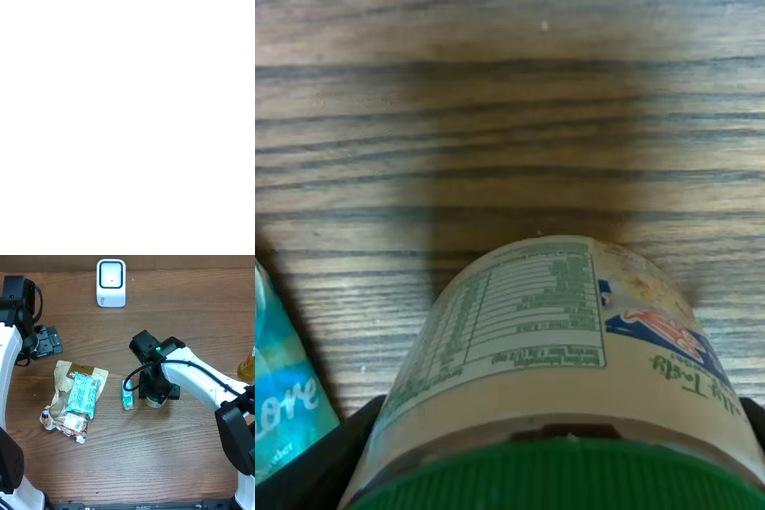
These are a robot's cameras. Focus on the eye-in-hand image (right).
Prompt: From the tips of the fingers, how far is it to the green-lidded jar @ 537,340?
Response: I'd put it at 31mm.

